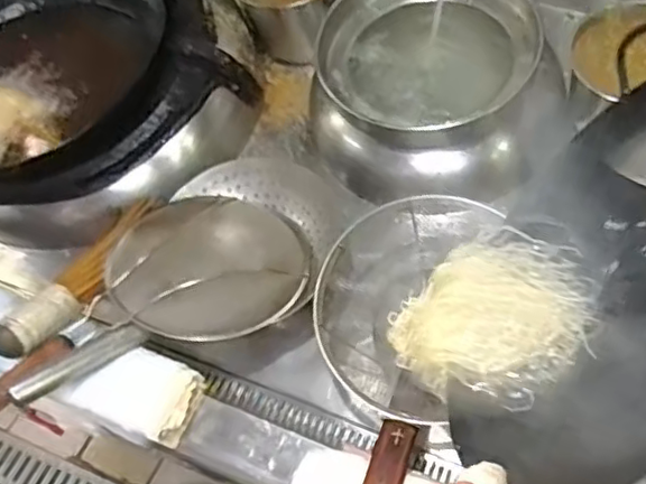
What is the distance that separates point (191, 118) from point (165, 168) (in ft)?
0.269

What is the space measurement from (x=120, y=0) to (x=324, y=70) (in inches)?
13.59

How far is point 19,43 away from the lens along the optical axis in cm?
115.4

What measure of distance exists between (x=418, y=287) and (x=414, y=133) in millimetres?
214

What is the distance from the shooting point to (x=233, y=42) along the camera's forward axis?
3.582ft

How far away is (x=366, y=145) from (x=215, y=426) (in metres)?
0.456

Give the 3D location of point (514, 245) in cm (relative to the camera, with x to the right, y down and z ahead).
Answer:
(22.3, 0.4, 76.4)

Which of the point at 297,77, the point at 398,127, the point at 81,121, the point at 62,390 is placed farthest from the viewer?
the point at 297,77

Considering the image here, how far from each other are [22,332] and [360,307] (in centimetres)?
38.9

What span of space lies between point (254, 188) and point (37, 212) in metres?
0.322

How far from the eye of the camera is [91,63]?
3.613 ft

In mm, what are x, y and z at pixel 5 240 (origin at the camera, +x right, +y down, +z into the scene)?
(-455, 3, 1109)

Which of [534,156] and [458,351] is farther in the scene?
[534,156]

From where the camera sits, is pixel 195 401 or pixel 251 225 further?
pixel 251 225

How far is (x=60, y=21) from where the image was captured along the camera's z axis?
1164mm

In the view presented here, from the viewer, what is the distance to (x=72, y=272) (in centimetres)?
91.1

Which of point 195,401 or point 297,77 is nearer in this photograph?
point 195,401

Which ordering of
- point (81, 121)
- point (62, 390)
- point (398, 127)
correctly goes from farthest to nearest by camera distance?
point (81, 121), point (398, 127), point (62, 390)

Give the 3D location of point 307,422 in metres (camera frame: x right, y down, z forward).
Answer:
(-0.016, 0.231, 0.864)

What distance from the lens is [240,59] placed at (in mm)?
1091

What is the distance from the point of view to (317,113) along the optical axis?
1062 mm

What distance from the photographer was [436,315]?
0.770 m

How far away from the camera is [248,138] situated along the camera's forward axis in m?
1.112
